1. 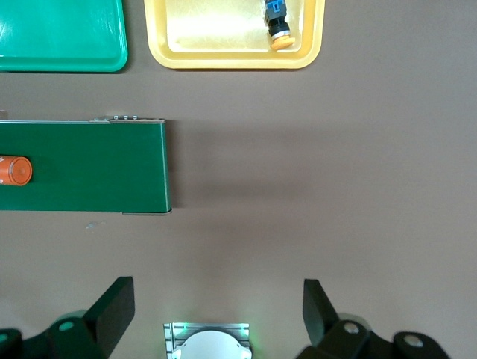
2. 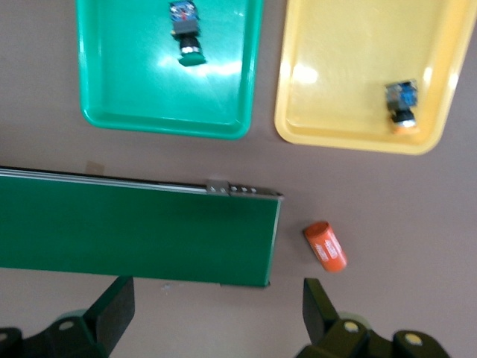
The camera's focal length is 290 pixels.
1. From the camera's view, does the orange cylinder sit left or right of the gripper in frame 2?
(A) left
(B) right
B
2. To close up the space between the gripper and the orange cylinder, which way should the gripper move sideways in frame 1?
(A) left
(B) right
A
